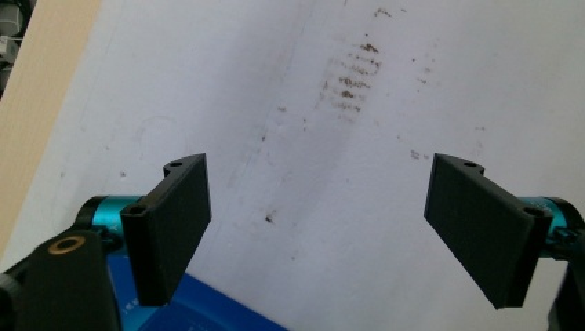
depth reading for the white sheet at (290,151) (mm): 280
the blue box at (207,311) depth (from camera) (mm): 266
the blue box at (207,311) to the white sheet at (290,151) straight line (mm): 162
